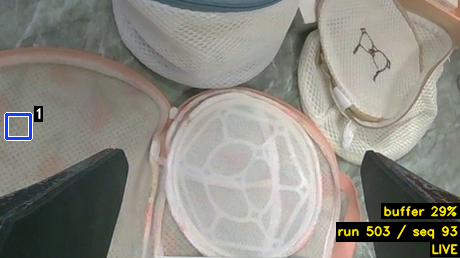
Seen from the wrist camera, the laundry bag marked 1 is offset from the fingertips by seventeen centimetres to the left.
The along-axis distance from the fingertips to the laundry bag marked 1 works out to eleven centimetres.
